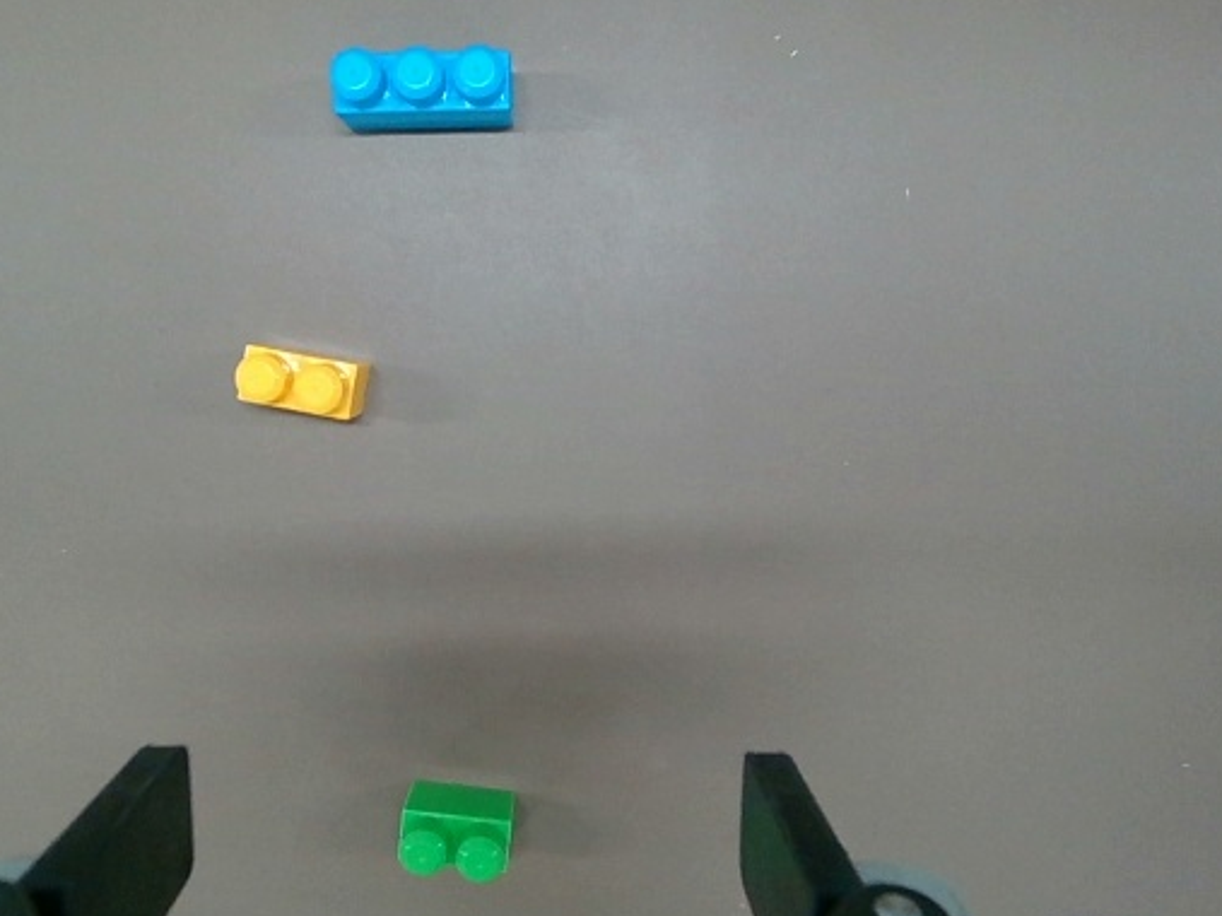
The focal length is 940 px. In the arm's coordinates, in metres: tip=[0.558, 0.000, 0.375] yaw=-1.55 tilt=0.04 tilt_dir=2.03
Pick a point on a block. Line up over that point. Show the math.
Block: pixel (418, 87)
Going straight down, the gripper lands at: (534, 457)
Gap right in the picture ≈ -0.055 m
Gap up in the picture ≈ 0.199 m
Picture right, in the arm's axes = (cos(yaw), sin(yaw)) = (cos(-1.55), sin(-1.55)) = (0.021, -1.000)
Picture up, in the arm's axes = (-sin(yaw), cos(yaw)) = (1.000, 0.021)
Move = gap right × picture right + gap up × picture up = -0.055 × (0.021, -1.000) + 0.199 × (1.000, 0.021) = (0.198, 0.059) m
Goal = tip + move = (0.558, 0.000) + (0.198, 0.059) = (0.756, 0.059) m
Length of the move = √(0.198² + 0.059²) = 0.207 m
Lined up before moving (within 0.02 m)? 0.207 ≥ 0.02, so no
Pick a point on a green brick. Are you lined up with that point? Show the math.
Green brick: pixel (456, 828)
Going straight down, the gripper lands at: (534, 457)
Gap right in the picture ≈ -0.046 m
Gap up in the picture ≈ -0.205 m
Picture right, in the arm's axes = (cos(yaw), sin(yaw)) = (cos(-1.55), sin(-1.55)) = (0.021, -1.000)
Picture up, in the arm's axes = (-sin(yaw), cos(yaw)) = (1.000, 0.021)
Move = gap right × picture right + gap up × picture up = -0.046 × (0.021, -1.000) + (-0.205) × (1.000, 0.021) = (-0.206, 0.042) m
Goal = tip + move = (0.558, 0.000) + (-0.206, 0.042) = (0.352, 0.042) m
Length of the move = √((-0.206)² + 0.042²) = 0.210 m
Lined up (within 0.02 m)? 0.210 ≥ 0.02, so no
